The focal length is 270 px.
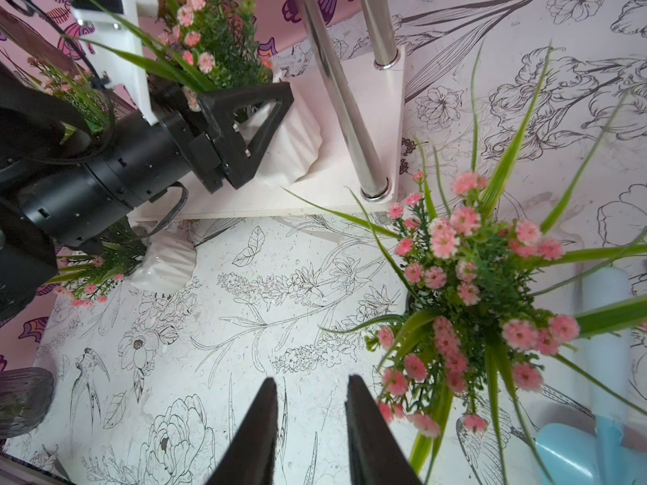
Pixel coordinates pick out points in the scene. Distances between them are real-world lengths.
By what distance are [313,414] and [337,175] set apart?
0.791 ft

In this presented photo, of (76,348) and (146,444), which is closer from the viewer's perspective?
(146,444)

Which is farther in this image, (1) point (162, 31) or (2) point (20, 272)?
(1) point (162, 31)

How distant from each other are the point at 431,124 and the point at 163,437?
20.48 inches

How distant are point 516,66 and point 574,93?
0.224 ft

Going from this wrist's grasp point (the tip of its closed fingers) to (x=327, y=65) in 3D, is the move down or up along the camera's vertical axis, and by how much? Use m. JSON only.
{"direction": "up", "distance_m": 0.146}

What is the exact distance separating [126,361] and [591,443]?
1.837 ft

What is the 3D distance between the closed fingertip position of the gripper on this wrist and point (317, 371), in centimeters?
22.7

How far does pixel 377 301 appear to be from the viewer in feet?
0.998

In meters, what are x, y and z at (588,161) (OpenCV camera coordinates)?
(0.247, -0.071, 0.267)

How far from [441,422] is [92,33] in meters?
0.291

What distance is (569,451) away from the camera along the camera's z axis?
0.649ft

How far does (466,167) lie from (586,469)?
0.817 ft

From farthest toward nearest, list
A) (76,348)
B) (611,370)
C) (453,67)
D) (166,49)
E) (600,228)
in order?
(76,348), (453,67), (600,228), (611,370), (166,49)

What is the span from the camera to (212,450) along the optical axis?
32.6 cm

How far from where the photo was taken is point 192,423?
13.71 inches

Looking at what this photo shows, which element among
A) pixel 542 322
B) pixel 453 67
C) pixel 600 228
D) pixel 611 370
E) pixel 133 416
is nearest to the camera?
pixel 542 322

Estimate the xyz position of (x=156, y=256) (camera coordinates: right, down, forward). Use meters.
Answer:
(-0.241, 0.018, 0.382)

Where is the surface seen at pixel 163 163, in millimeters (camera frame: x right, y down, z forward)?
(-120, -55, 197)

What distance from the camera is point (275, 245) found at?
386 millimetres

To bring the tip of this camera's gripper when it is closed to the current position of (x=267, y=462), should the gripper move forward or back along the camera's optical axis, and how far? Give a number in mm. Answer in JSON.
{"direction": "back", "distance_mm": 19}

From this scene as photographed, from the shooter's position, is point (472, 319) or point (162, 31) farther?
point (162, 31)

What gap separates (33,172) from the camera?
168 mm

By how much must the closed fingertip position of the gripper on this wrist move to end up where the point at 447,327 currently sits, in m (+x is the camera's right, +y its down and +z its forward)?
(0.064, -0.011, 0.040)

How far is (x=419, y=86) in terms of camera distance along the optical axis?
374mm

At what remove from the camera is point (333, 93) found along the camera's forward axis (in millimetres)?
172

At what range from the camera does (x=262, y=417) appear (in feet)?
0.246
